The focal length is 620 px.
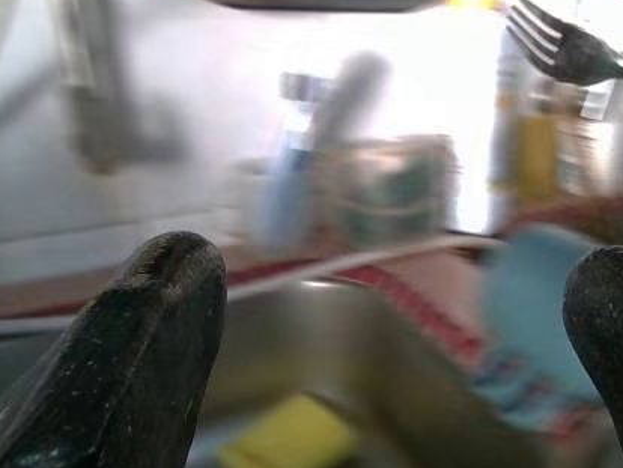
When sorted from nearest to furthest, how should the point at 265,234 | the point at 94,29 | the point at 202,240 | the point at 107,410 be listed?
the point at 107,410, the point at 202,240, the point at 94,29, the point at 265,234

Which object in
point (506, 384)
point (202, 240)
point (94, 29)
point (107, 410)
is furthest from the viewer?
point (94, 29)

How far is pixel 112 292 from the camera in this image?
3.05 inches

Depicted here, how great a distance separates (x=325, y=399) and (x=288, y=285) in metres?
0.12

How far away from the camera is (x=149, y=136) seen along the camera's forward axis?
53.0 cm

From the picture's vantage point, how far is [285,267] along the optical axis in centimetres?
52.8

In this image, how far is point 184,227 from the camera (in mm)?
565

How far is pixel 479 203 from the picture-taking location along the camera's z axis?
556mm

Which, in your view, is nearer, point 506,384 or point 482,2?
point 506,384

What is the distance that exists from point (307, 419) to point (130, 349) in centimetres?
48.2

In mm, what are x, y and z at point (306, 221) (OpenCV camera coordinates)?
(-4, -11, 546)

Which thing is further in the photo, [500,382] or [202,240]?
[500,382]

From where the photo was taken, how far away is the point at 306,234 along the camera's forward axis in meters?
0.55

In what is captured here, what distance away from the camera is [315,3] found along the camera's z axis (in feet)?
1.74

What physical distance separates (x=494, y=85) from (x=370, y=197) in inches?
5.90

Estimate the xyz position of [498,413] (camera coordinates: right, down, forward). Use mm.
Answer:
(110, 105, 350)

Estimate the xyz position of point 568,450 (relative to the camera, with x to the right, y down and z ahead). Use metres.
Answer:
(0.133, 0.112, 0.307)

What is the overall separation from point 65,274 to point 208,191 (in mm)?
141

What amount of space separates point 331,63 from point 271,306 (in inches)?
9.16

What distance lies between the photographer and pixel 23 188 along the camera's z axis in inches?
19.97

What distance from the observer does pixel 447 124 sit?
54.9 centimetres

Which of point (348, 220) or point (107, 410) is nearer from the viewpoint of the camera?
point (107, 410)

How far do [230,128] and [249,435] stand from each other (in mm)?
268
